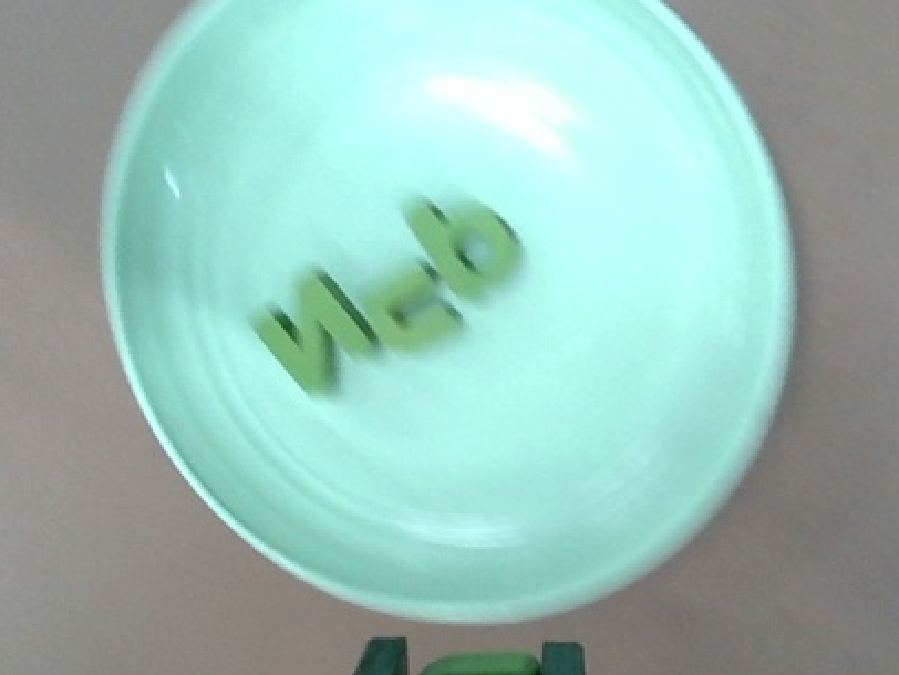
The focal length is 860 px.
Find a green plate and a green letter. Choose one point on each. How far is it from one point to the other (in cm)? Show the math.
Green plate: at (452, 260), depth: about 25.4 cm
Green letter: at (300, 344), depth: about 27.2 cm
Gap across the image: about 5.5 cm
Depth gap = 27.2 - 25.4 = 1.8 cm
Total distance = sqrt(gap across the image^2 + depth gap^2) = sqrt(5.5^2 + 1.8^2) = 5.8 cm
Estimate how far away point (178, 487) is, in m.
0.304
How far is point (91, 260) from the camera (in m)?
0.286
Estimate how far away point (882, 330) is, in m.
0.249
